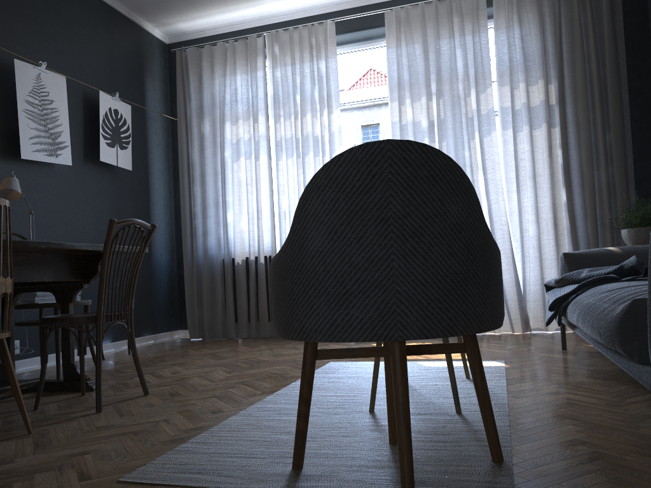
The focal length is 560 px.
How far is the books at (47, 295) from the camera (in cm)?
347.3
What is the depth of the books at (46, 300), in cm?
346.2
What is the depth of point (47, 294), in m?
3.47
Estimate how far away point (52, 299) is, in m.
3.45
